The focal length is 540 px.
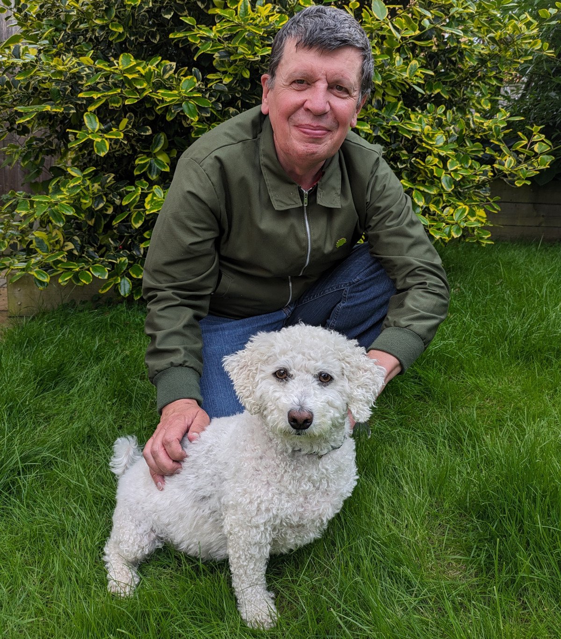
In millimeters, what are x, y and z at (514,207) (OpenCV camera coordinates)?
(2551, -1218, 5840)

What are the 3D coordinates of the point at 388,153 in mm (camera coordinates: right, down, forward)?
(778, -1193, 3850)

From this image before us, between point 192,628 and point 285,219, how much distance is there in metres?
1.63

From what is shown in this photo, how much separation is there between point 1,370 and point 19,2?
2437mm

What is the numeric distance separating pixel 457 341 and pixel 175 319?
1.82 m

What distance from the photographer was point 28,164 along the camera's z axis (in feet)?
12.2

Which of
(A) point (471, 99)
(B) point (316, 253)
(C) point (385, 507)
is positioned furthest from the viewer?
(A) point (471, 99)

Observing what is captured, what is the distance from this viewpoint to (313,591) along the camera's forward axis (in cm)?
187

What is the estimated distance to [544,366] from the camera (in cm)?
310

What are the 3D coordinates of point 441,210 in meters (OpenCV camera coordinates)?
(1.14, -0.78, 3.81)

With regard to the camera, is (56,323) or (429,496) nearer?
(429,496)

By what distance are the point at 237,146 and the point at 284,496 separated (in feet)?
4.90

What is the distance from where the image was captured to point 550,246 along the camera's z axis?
216 inches

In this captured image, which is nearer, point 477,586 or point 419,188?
point 477,586

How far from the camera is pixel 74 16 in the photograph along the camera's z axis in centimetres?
330

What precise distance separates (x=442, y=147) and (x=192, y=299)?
2176 millimetres

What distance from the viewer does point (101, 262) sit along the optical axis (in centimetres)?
355

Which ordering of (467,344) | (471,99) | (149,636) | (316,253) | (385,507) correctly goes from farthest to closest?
(471,99), (467,344), (316,253), (385,507), (149,636)

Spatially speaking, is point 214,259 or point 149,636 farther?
point 214,259

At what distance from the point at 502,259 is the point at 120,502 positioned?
3.90 metres

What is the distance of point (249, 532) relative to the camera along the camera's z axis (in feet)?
5.72

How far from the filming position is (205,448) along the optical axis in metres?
1.93

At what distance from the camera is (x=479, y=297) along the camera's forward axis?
154 inches
